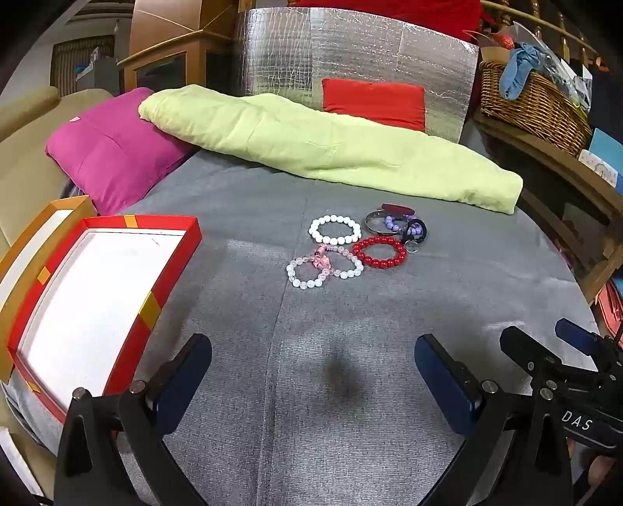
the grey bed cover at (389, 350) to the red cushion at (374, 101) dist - 89.2 centimetres
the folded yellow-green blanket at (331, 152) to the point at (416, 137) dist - 23.1 centimetres
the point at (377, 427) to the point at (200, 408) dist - 13.1 centimetres
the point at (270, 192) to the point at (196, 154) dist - 22.8 centimetres
